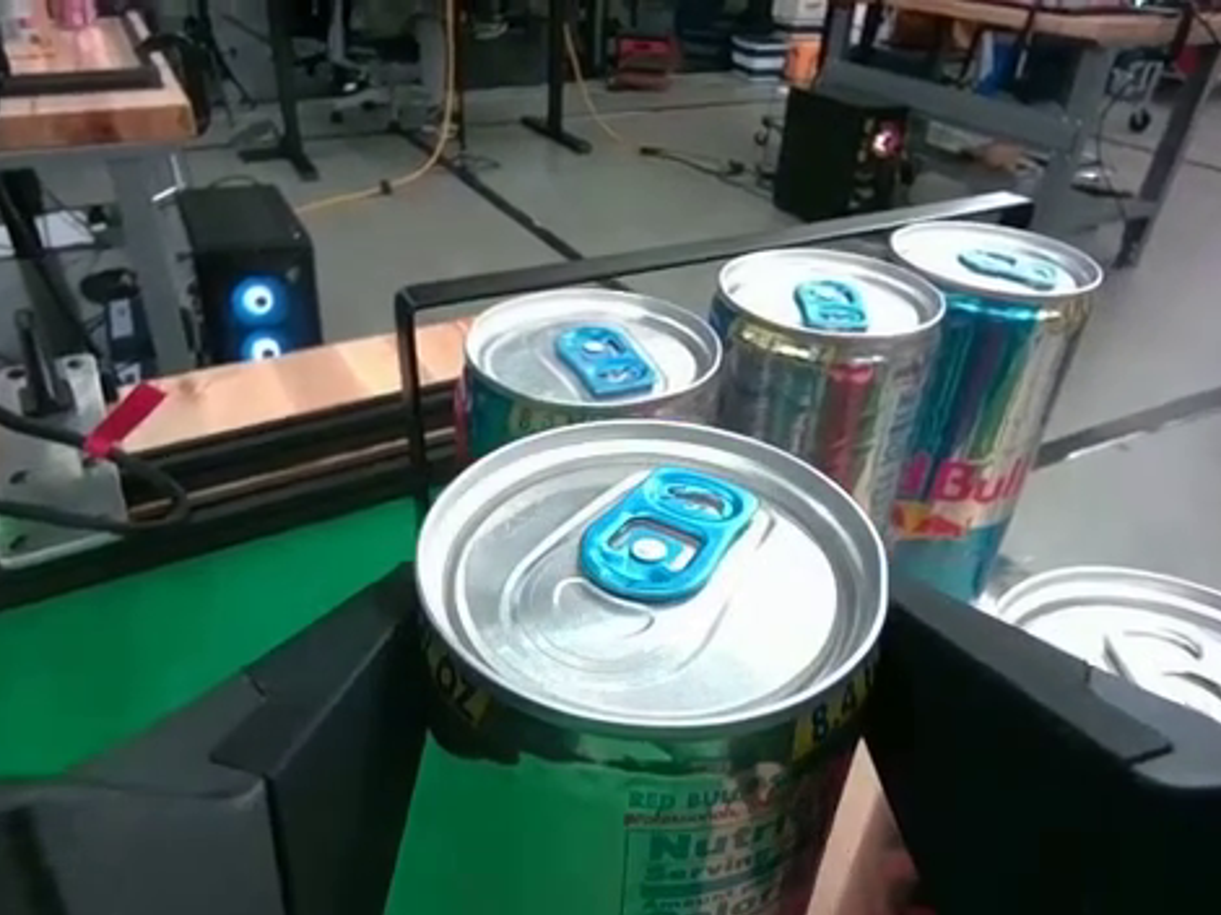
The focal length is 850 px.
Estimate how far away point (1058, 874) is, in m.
0.07
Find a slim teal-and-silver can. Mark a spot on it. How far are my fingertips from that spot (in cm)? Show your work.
Where the fingertips would meet: pixel (658, 606), depth ≈ 10.9 cm
Slim teal-and-silver can: pixel (585, 354), depth ≈ 16.5 cm
Forward = object depth − fingertip depth = 16.5 − 10.9 = 5.6 cm
Right of the fingertips ≈ -0.9 cm
Down from the fingertips ≈ -3.9 cm
Distance = √(forward² + right² + down²) = √(5.6² + (-0.9)² + (-3.9)²) = 6.9 cm
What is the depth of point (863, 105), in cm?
280.8
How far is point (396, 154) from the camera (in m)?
3.67
